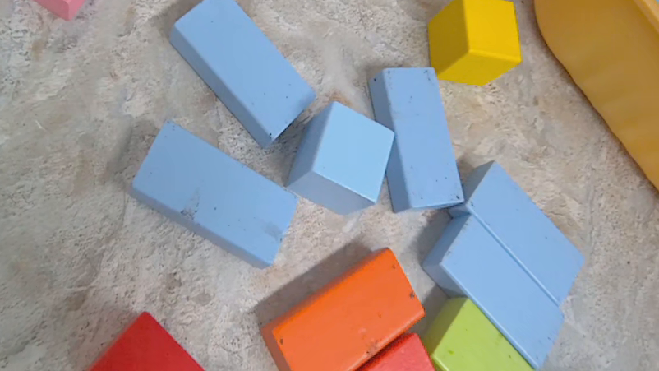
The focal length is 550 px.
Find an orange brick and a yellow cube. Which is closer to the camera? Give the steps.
Orange brick: at (325, 337), depth: about 20.0 cm
Yellow cube: at (473, 35), depth: about 24.3 cm
Depths: 20.0 < 24.3
Answer: orange brick
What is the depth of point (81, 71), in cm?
21.3
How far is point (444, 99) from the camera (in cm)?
26.3
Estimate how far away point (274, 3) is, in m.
0.25
